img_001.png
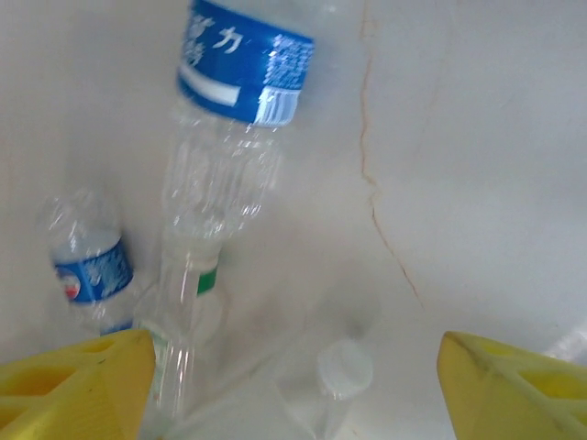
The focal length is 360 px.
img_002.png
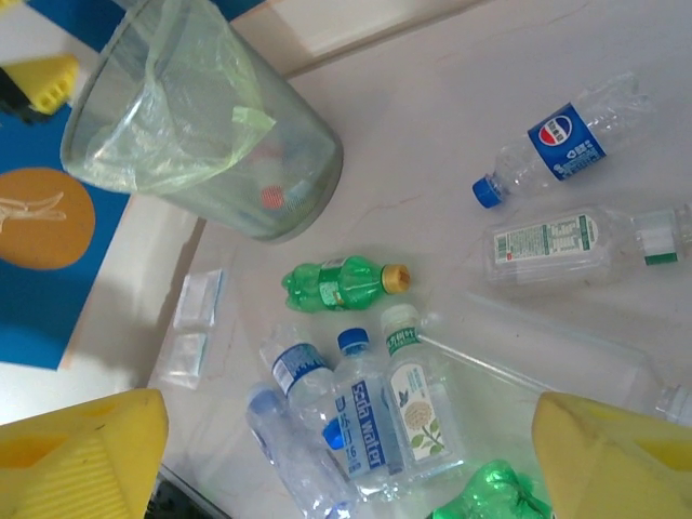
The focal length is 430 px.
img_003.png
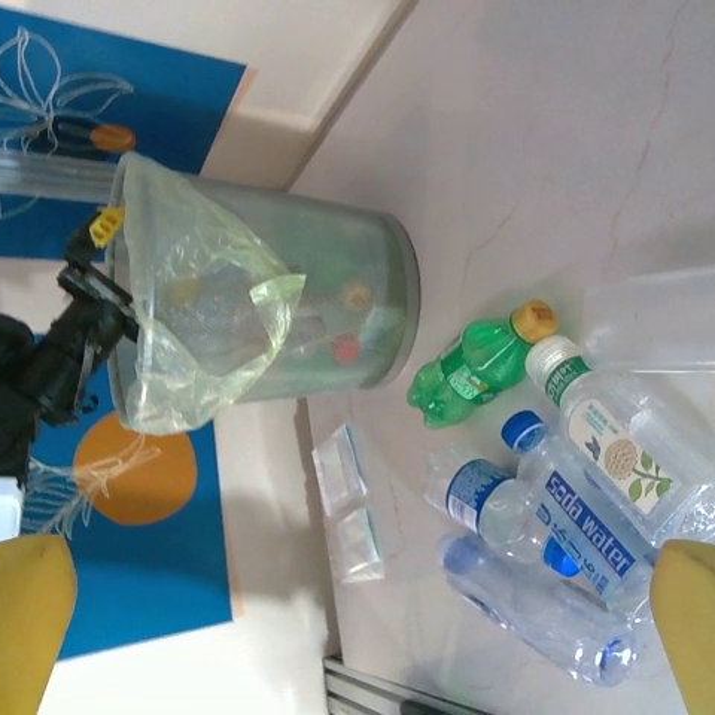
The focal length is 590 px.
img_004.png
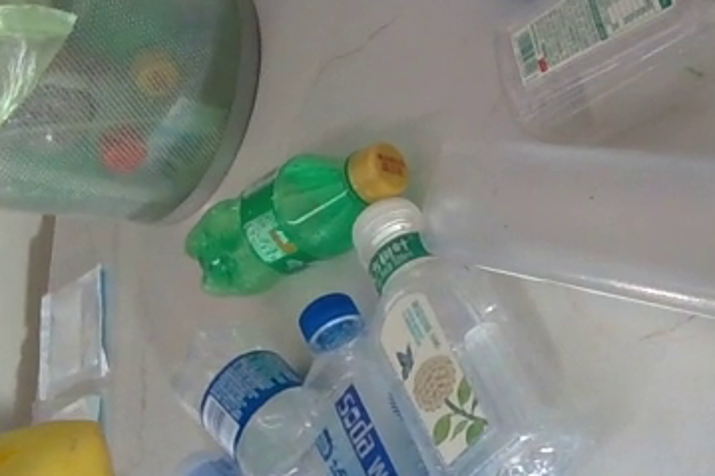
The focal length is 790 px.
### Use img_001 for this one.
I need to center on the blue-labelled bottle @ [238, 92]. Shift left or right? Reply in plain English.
Going by the photo, left.

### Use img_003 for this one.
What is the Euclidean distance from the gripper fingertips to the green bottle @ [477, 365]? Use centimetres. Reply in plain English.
37.6 centimetres from the fingertips.

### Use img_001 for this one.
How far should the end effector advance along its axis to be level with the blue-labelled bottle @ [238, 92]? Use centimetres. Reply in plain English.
I'd say 10.2 centimetres.

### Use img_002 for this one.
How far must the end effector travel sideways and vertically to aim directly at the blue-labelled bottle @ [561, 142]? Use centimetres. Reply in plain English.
Jog 18.1 centimetres to the right and 0.0 centimetres up.

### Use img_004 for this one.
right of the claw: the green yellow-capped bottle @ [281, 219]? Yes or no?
No

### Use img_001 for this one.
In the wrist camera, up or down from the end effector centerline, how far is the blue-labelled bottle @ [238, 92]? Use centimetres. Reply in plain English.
Roughly 5.1 centimetres up.

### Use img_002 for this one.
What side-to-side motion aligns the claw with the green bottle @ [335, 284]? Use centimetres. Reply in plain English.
Estimate: 1.3 centimetres to the left.

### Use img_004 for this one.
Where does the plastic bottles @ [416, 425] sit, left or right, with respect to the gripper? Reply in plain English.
Easy: left.

